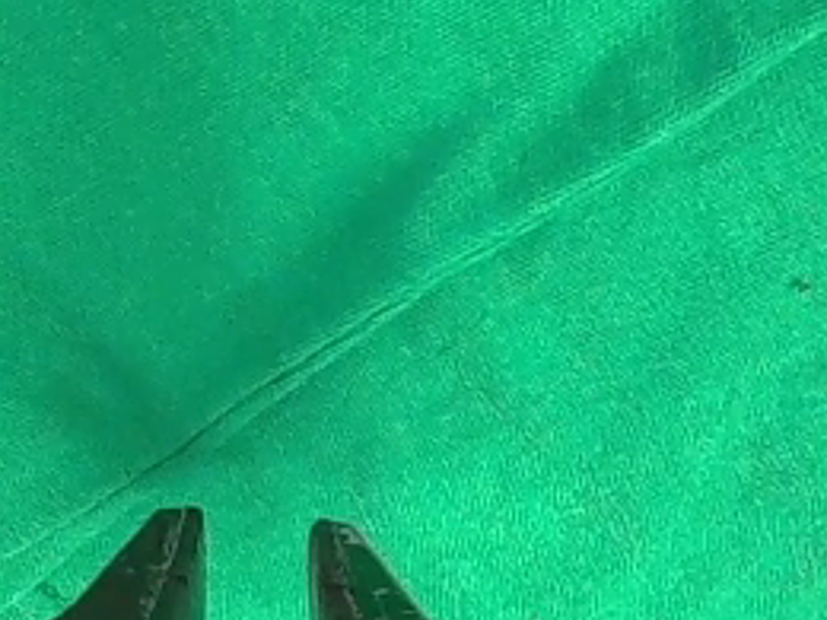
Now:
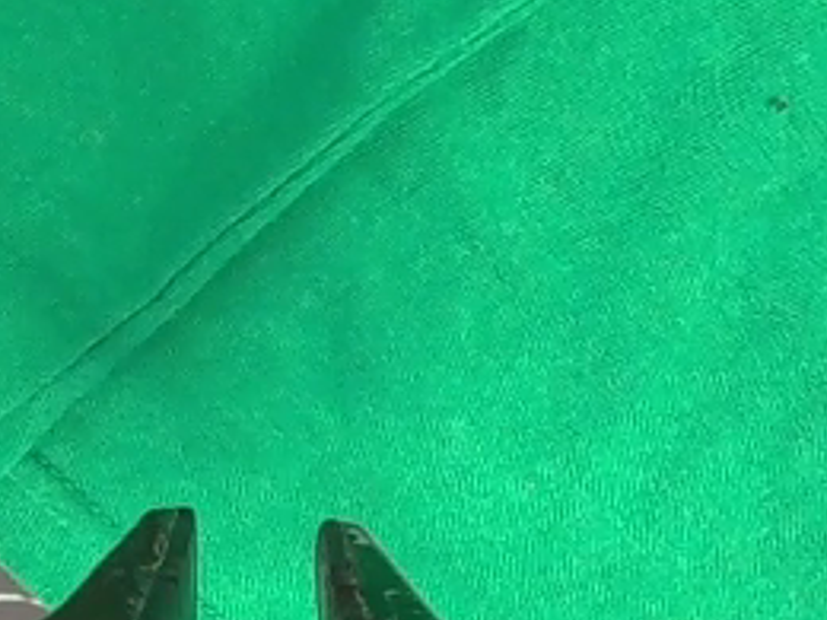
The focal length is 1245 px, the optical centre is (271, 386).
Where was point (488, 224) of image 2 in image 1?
[514, 385]
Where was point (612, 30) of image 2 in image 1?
[648, 214]
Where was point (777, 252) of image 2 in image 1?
[790, 419]
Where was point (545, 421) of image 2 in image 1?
[556, 564]
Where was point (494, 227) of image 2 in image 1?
[520, 388]
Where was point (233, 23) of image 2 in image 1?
[277, 195]
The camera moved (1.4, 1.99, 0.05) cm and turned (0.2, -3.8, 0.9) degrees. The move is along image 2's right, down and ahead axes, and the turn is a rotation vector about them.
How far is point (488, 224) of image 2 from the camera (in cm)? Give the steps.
In image 1: (514, 385)
Lens distortion: small
Without the rotation = (514, 385) rotated by (-0.2, 3.8, -0.9) degrees = (601, 385)
Shift in y = 385 − 224 = 161 px
Pixels from centre = 385 − 386 = -1 px
Depth = (focal length × move down − pixels from centre × move ahead) / shift = (1245 × 1.99 − (-1) × 0.05) / 161 = (2477.55 − (-0.05)) / 161 = 2477.6 / 161 = 15.4 cm
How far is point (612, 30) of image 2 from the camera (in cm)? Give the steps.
In image 1: (648, 214)
Lens distortion: small
Without the rotation = (648, 214) rotated by (-0.2, 3.8, -0.9) degrees = (737, 208)
Shift in y = 208 − 30 = 178 px
Pixels from centre = 208 − 386 = -178 px
Depth = (focal length × move down − pixels from centre × move ahead) / shift = (1245 × 1.99 − (-178) × 0.05) / 178 = (2477.55 − (-8.9)) / 178 = 2486.45 / 178 = 14.0 cm
